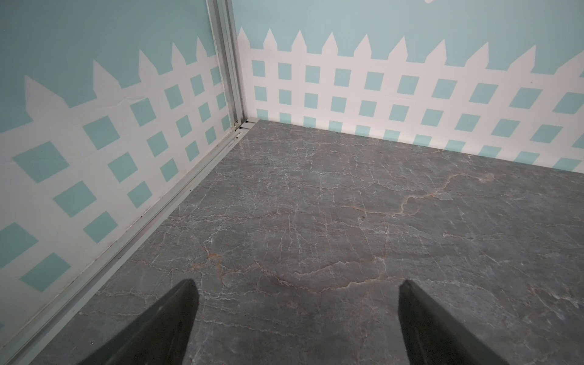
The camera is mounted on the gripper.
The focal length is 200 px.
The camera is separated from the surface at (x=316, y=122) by 47 cm.
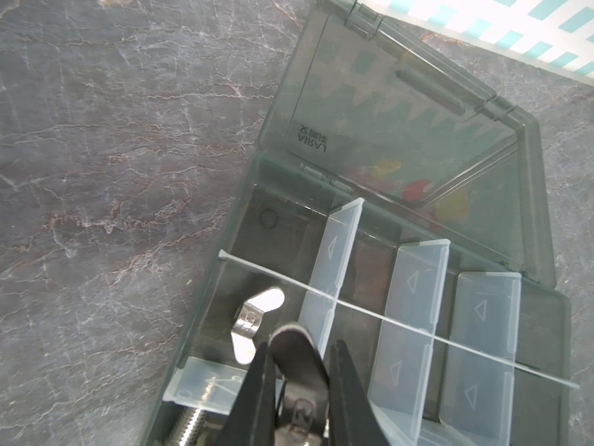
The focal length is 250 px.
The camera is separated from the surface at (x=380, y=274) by 22 cm.
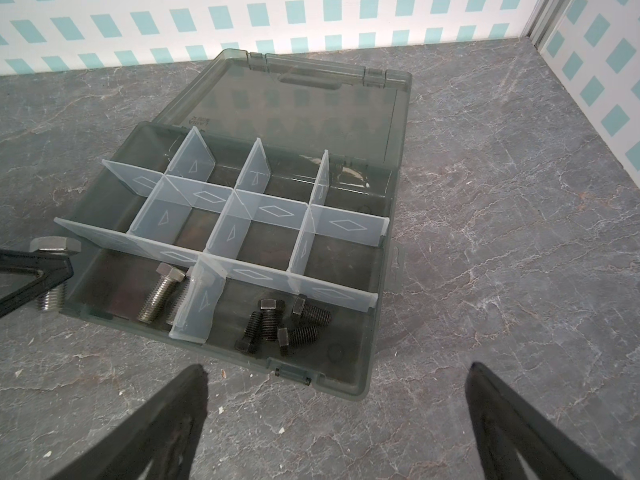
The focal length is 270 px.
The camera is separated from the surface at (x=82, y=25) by 44 cm.
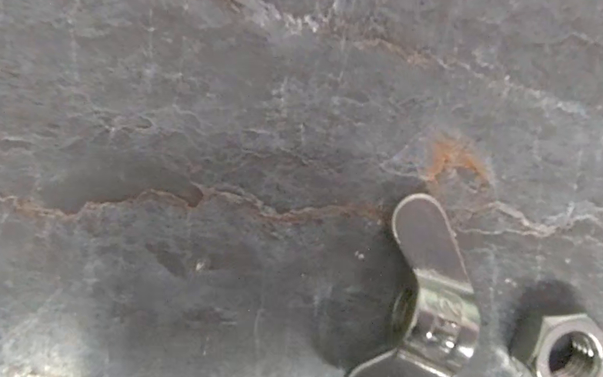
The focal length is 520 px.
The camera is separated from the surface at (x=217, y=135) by 13 cm.
